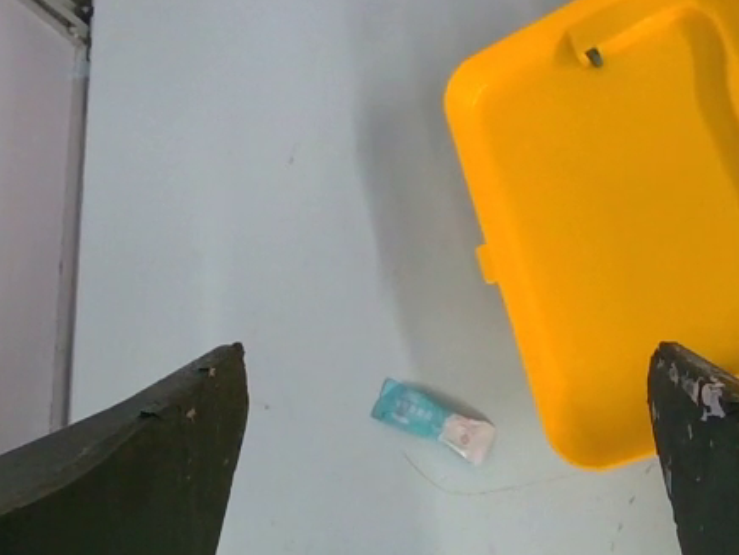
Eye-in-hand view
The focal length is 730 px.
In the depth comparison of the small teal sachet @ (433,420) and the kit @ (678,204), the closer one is the kit.
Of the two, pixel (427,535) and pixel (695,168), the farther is pixel (427,535).
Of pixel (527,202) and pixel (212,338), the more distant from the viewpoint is pixel (212,338).
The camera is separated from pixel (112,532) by 10 cm.
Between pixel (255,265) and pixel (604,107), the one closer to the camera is pixel (604,107).
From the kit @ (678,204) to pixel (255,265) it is 28 cm.
